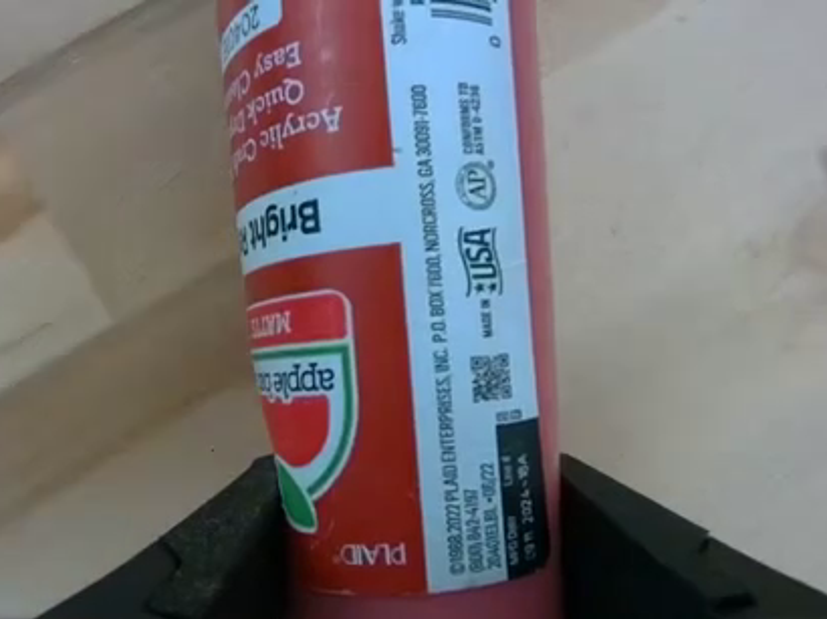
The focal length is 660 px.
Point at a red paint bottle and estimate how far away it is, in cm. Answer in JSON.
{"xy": [394, 303], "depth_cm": 8.0}
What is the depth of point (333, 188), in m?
0.081
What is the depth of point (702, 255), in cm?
14.2
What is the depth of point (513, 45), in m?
0.085
